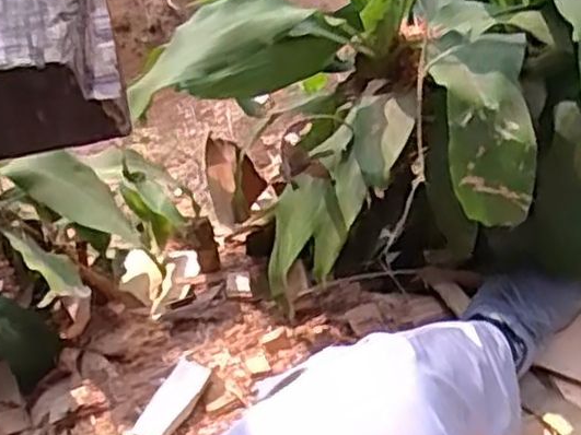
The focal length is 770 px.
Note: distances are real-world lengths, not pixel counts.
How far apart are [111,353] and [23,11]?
871 mm

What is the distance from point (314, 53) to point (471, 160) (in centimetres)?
28.8

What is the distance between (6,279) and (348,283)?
44.5 cm

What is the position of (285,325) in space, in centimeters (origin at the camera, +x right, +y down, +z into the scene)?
(-0.7, 14.2, 101.4)

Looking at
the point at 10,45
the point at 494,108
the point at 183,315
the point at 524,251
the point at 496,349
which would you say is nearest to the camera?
the point at 10,45

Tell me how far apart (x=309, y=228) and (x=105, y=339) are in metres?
0.34

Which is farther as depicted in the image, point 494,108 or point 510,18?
point 510,18

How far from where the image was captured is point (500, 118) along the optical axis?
68.8cm

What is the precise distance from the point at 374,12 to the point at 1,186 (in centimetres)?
46.6

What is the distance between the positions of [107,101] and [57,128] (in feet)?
0.05

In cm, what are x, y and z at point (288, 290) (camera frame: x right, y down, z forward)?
(-0.3, 9.4, 99.7)

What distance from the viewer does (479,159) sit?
2.304 feet

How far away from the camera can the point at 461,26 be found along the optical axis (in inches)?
33.53

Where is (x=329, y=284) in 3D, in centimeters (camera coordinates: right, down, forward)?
(5.3, 9.0, 103.4)

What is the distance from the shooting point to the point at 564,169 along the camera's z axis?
0.86 m

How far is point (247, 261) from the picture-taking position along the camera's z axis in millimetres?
1089

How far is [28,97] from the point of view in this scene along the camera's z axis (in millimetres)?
183

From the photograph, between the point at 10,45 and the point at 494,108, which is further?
the point at 494,108

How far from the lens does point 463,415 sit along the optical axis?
1.852 ft

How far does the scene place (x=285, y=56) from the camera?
893 mm

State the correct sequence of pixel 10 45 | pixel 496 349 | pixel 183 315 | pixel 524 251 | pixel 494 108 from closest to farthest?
1. pixel 10 45
2. pixel 494 108
3. pixel 496 349
4. pixel 524 251
5. pixel 183 315

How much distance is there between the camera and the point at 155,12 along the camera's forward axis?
2.56 metres

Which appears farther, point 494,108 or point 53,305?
point 53,305
